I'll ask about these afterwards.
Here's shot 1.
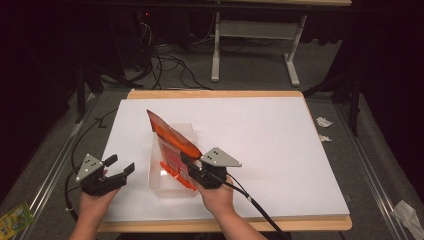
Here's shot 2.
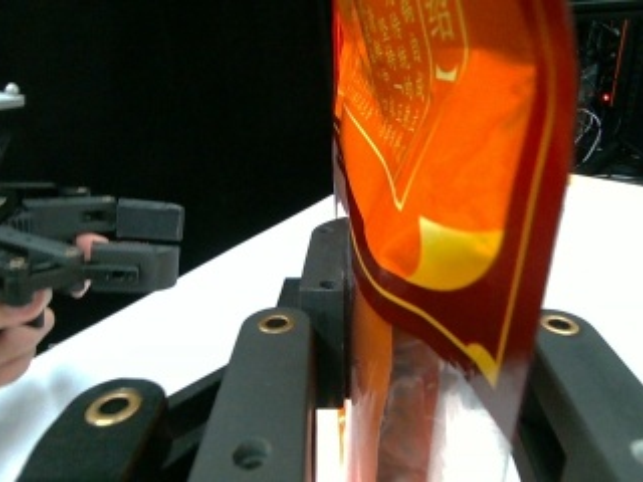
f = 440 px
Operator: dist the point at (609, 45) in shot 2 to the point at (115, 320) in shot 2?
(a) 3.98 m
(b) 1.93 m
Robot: (b) 1.93 m
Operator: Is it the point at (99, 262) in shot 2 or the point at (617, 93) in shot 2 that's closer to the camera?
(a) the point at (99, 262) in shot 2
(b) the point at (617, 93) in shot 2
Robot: (a) the point at (99, 262) in shot 2
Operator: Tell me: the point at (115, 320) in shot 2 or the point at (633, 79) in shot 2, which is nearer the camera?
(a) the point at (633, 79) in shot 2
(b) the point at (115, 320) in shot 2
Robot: (b) the point at (115, 320) in shot 2
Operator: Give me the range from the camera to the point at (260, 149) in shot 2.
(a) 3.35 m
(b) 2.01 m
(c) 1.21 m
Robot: (c) 1.21 m
